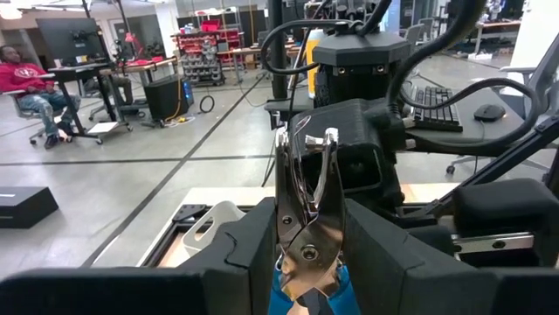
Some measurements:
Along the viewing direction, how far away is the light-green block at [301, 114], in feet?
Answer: I can't answer that: there isn't a light-green block in the photo.
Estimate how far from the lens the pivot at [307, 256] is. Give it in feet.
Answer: 0.3 feet.
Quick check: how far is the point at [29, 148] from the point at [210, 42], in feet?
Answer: 10.1 feet.
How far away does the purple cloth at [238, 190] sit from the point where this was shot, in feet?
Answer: I can't find the purple cloth in this picture.
